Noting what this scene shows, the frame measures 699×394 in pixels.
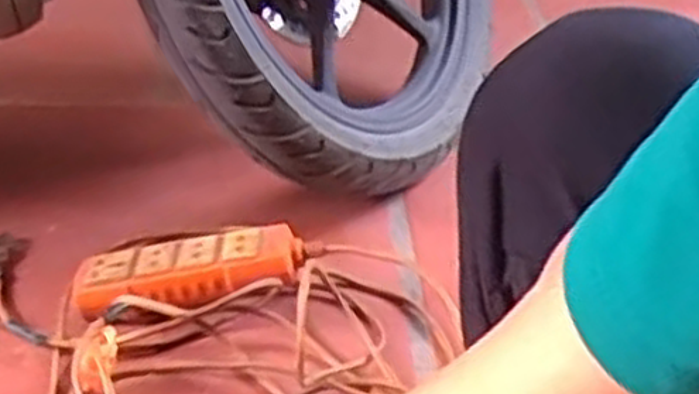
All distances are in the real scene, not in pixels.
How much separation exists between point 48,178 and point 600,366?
0.841 m

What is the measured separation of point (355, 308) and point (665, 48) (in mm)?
605

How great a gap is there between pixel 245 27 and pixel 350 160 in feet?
0.556

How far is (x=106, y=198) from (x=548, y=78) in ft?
2.410

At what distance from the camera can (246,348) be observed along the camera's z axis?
0.879m

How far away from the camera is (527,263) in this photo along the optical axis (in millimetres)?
380

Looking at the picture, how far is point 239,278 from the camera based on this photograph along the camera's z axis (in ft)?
2.784

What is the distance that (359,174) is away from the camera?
0.981 m

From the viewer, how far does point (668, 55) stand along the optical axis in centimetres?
36.9

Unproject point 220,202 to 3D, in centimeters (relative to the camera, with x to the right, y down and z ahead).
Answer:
(-13.6, 0.6, 106.2)

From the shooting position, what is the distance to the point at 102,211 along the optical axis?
102.6 cm

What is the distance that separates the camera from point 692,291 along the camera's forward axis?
0.277 metres

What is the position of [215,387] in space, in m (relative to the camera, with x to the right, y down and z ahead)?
(-0.111, 0.156, 0.839)

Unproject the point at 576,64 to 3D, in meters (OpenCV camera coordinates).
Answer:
(0.082, -0.049, 0.382)

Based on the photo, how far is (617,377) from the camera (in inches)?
11.67

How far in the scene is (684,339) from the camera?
0.926 feet
